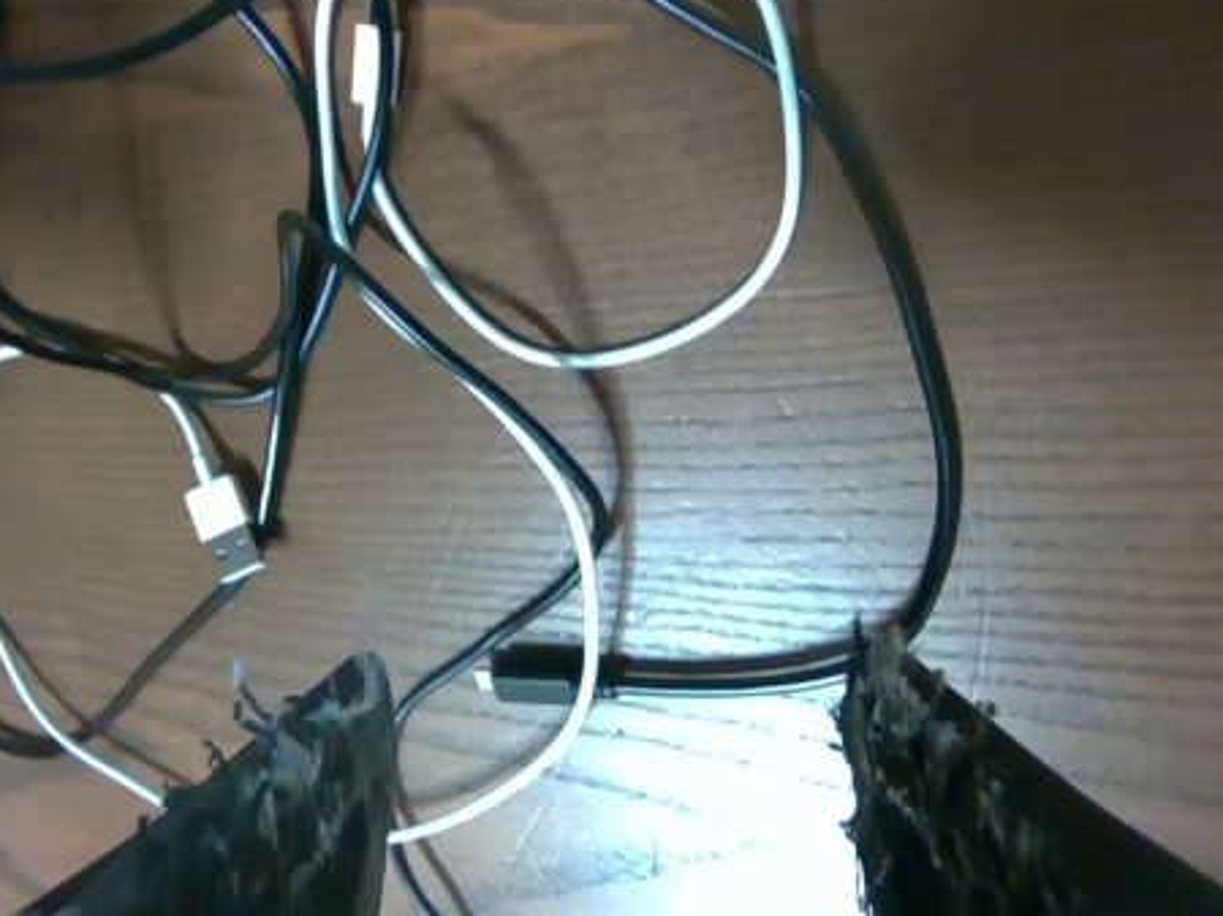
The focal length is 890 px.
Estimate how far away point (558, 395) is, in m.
0.202
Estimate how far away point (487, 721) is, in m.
0.223
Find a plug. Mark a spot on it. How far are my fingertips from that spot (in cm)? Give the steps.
Where the fingertips would meet: at (593, 746), depth ≈ 9.5 cm
Plug: at (213, 498), depth ≈ 23.2 cm
Ahead = object depth − fingertip depth = 23.2 − 9.5 = 13.7 cm
Right of the fingertips ≈ -10.1 cm
Down from the fingertips ≈ -1.5 cm
Straight-line distance = √(ahead² + right² + down²) = √(13.7² + (-10.1)² + (-1.5)²) = 17.1 cm
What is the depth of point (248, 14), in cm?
21.1
